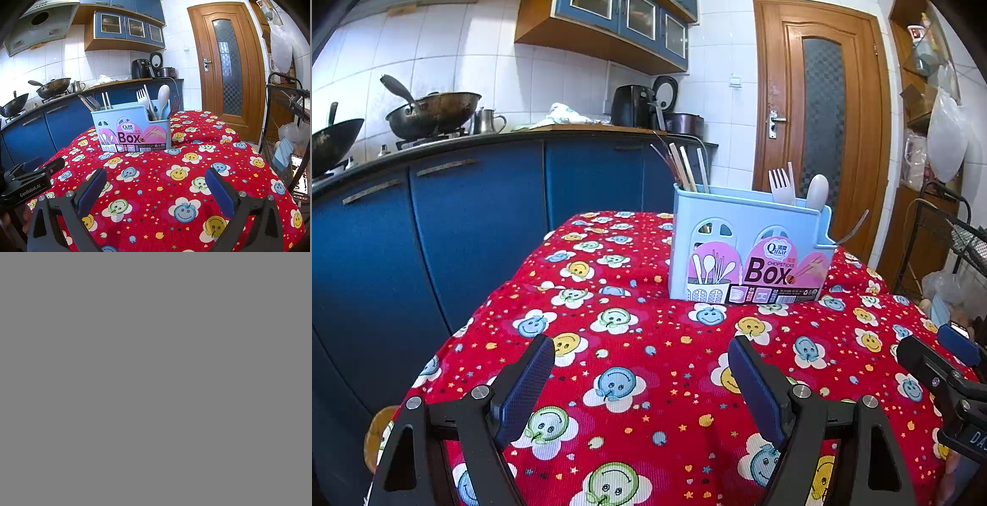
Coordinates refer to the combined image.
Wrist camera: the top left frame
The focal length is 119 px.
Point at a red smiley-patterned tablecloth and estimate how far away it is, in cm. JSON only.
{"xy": [174, 155], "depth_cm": 24.0}
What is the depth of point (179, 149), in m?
0.258
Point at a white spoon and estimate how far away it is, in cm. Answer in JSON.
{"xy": [163, 95], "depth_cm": 27.0}
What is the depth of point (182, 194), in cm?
14.6
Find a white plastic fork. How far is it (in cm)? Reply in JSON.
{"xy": [142, 98], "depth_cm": 28.6}
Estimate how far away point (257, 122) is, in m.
1.054
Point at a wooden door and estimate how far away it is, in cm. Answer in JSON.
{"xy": [225, 64], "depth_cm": 106.3}
